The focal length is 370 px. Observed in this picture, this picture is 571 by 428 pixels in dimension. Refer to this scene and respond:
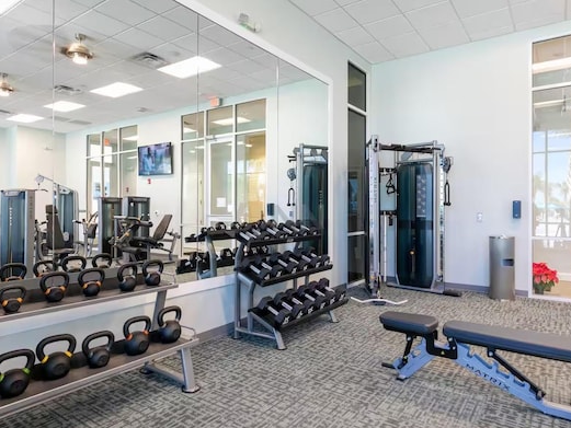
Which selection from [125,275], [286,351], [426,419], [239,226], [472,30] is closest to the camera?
[426,419]

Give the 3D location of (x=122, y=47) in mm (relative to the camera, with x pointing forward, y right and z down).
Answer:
(3491, -1492, -1525)

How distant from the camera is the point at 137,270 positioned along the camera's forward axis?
9.89 feet

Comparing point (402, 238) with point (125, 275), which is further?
point (402, 238)

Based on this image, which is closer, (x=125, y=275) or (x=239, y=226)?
(x=125, y=275)

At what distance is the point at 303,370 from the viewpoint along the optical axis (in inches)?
118

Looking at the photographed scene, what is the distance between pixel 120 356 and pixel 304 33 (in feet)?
14.0

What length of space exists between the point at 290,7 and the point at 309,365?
4.09 meters

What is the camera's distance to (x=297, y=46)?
4763 mm

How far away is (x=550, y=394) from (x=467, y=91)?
462cm

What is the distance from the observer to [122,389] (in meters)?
2.71

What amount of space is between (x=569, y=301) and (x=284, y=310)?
4.21m

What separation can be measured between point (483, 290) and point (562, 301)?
985mm

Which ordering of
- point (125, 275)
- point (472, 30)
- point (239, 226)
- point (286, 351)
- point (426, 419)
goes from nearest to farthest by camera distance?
point (426, 419) < point (125, 275) < point (286, 351) < point (239, 226) < point (472, 30)

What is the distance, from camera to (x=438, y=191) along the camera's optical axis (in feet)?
18.1

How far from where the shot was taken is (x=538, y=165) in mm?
5293

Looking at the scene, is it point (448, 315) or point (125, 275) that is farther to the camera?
point (448, 315)

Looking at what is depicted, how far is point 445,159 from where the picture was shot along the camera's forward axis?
5.60m

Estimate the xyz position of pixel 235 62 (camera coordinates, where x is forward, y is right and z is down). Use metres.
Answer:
(4.27, -0.57, -1.71)

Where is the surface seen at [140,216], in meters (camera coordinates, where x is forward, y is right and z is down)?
(3.61, -1.37, 0.02)

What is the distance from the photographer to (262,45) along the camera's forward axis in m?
4.19

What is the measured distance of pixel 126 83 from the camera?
3588mm

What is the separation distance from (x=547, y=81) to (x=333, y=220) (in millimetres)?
3623
